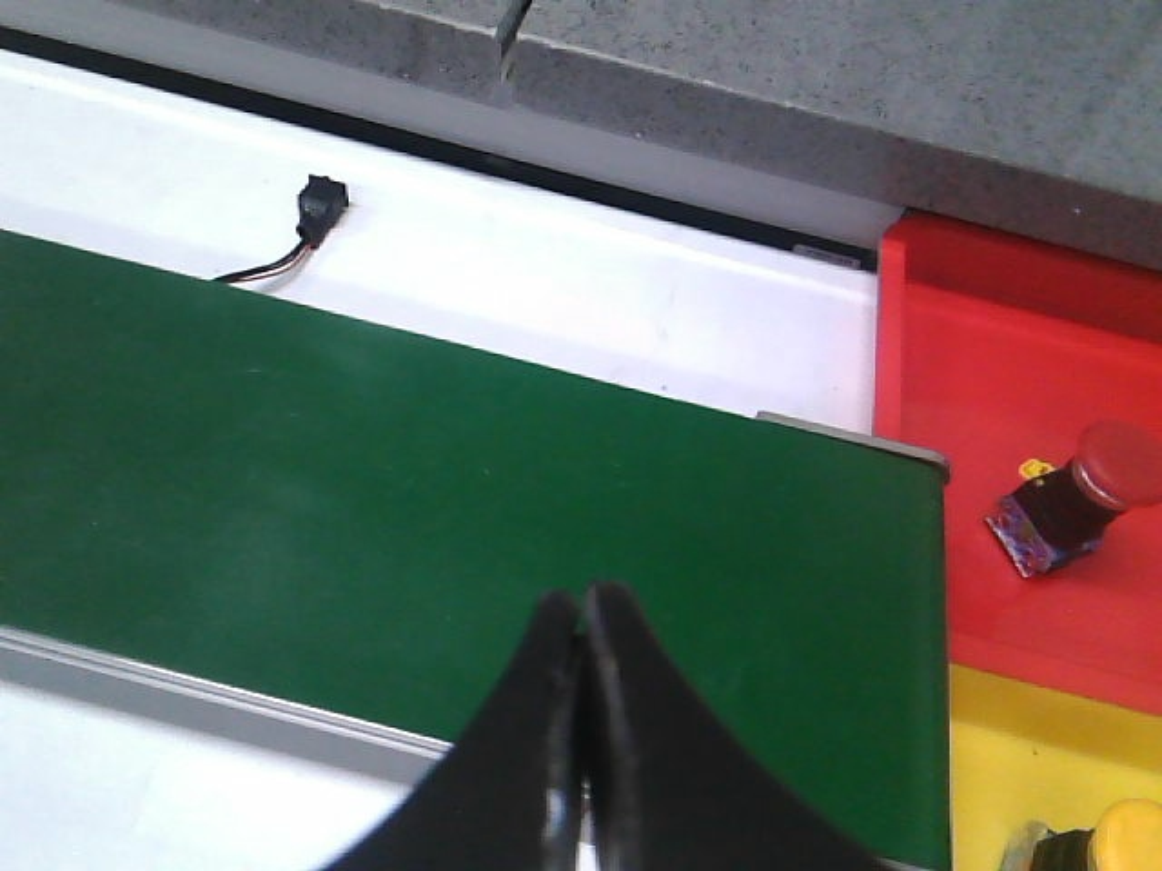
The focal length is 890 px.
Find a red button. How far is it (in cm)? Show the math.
Pixel: (1119, 454)
Opposite edges: (1117, 421), (1117, 508)
Apparent size = 508 − 421 = 87 px
Physical size ≈ 3.6 cm
Depth = focal length × physical size / apparent size = 890 × 3.6 / 87 = 36.8 cm
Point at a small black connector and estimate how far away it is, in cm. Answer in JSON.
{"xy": [324, 204], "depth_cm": 47.0}
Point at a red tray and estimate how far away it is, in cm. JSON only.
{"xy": [1014, 343], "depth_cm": 48.7}
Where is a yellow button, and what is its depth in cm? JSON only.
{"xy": [1128, 835], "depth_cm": 27.3}
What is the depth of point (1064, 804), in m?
0.350
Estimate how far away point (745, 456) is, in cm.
34.0
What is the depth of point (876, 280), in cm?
50.5
